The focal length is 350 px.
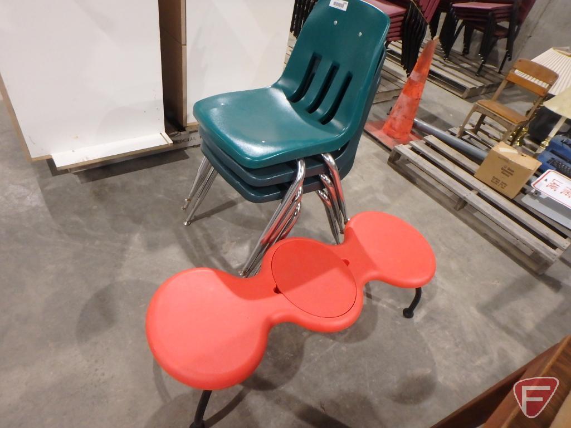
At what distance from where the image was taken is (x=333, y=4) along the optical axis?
1.22 metres

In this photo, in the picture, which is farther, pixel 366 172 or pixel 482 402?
pixel 366 172

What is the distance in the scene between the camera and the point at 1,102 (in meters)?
2.15

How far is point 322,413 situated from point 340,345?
0.83 feet

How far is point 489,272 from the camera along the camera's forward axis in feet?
5.71

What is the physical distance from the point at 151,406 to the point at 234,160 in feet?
2.62

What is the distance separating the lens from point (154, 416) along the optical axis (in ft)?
3.44

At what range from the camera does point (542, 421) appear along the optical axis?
0.48 m

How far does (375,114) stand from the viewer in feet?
9.28

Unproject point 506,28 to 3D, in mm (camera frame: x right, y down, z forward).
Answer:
(2448, -2058, 3869)

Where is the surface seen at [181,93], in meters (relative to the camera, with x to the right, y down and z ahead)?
(-0.55, -0.63, 1.84)

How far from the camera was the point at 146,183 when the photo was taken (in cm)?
178

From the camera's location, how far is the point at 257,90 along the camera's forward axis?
1.34 m

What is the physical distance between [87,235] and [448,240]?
176cm

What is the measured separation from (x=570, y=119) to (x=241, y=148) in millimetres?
2807

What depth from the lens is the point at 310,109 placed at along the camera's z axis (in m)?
1.31

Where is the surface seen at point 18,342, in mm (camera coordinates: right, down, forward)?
(-870, 418, 1137)

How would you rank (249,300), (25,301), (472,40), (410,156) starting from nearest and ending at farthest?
1. (249,300)
2. (25,301)
3. (410,156)
4. (472,40)

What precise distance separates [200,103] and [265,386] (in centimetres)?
98

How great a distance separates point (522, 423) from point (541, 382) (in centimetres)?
8

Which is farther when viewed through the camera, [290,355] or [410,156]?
[410,156]

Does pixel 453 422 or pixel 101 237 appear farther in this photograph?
pixel 101 237

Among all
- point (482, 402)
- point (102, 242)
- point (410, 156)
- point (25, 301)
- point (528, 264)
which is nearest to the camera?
point (482, 402)
